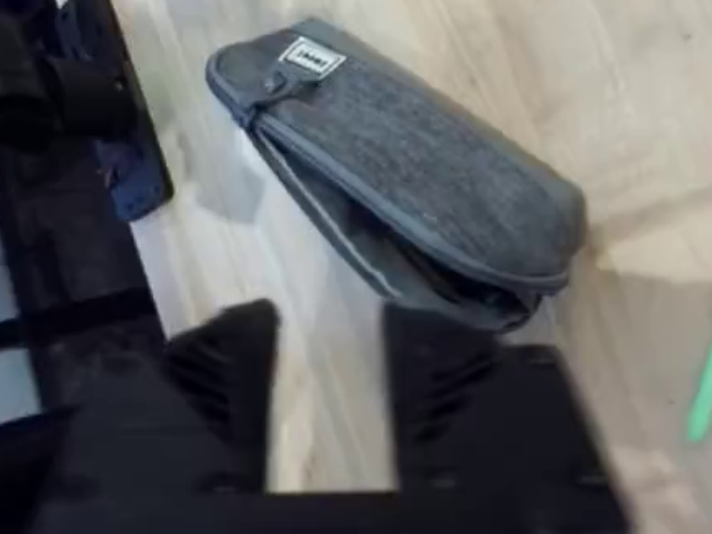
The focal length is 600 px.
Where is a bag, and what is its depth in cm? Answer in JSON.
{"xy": [447, 215], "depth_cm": 26.4}
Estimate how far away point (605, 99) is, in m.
0.297
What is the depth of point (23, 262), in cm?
236.0
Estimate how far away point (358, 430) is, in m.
0.425
